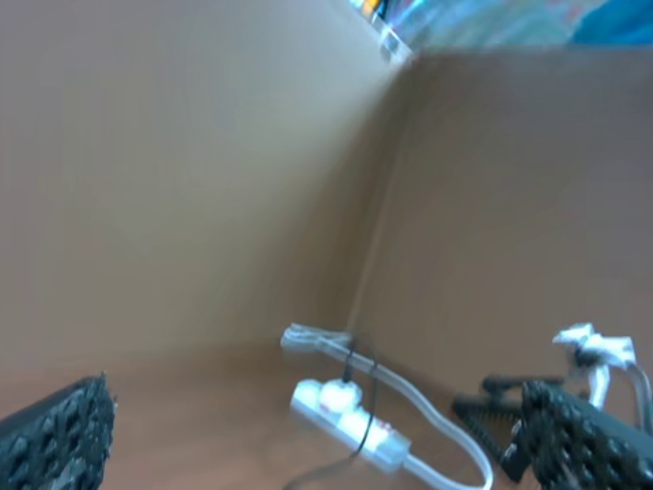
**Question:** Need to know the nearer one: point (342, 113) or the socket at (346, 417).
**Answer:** the socket at (346, 417)

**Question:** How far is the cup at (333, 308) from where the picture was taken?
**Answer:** This photo doesn't show any cup.

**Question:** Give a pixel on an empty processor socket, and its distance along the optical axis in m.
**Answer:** This photo doesn't show any empty processor socket.

